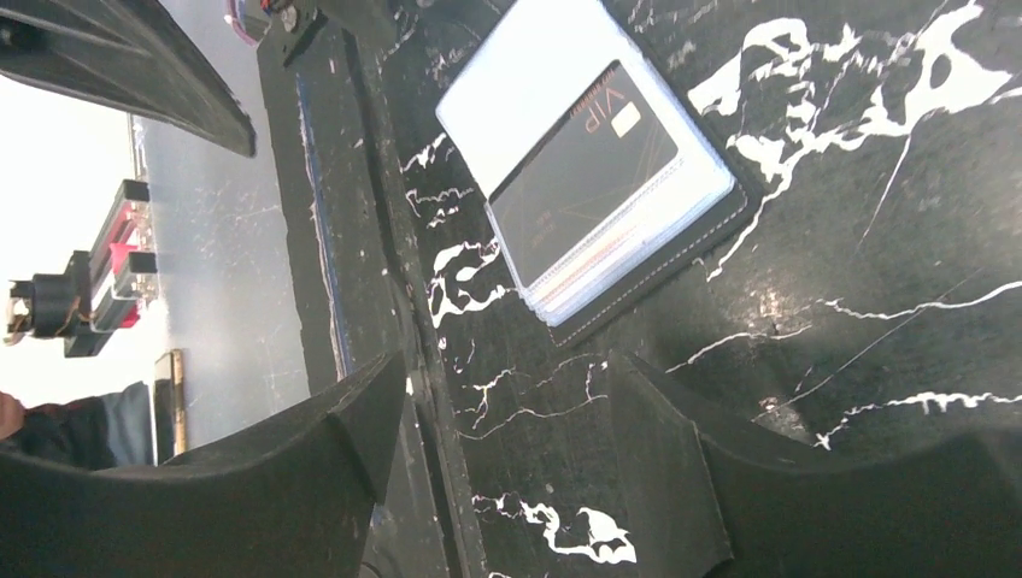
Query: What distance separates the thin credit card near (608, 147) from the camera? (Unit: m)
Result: 0.201 meters.
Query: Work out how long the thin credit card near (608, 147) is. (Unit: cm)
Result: 8.4 centimeters.
